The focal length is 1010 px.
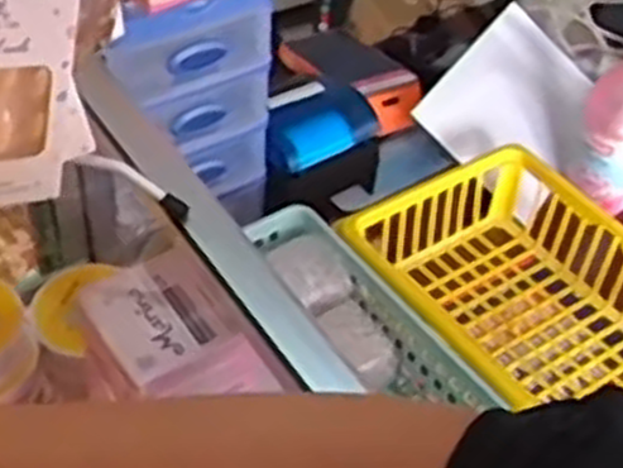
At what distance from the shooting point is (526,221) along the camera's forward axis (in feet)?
2.93

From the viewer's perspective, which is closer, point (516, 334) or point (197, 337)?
point (197, 337)

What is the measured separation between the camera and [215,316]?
57.9 cm

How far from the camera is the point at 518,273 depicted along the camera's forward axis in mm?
864

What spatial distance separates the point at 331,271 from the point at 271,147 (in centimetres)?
12.8

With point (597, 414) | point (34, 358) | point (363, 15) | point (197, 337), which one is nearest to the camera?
point (597, 414)

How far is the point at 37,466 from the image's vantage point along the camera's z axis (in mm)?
395

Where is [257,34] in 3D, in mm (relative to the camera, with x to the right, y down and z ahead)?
(-40, -147, 748)

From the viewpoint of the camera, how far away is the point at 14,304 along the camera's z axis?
0.68 metres

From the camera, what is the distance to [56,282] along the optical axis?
2.393 ft

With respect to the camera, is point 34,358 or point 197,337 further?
point 34,358

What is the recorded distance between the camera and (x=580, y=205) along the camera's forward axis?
832mm

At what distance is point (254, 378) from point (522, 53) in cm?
55.0

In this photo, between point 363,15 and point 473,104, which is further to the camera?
point 363,15

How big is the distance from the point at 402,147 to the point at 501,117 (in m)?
0.10

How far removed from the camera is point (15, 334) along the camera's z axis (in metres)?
0.67

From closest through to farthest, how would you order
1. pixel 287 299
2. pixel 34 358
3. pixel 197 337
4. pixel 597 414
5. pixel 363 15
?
pixel 597 414 < pixel 287 299 < pixel 197 337 < pixel 34 358 < pixel 363 15

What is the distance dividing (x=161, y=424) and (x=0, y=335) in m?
0.30

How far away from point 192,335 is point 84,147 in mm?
150

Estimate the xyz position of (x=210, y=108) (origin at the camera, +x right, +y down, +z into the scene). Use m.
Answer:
(-0.077, -0.096, 0.771)

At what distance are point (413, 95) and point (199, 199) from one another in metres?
0.44

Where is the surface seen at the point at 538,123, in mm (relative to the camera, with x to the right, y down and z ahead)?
(214, -104, 951)

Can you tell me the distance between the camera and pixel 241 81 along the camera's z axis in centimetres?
77.2
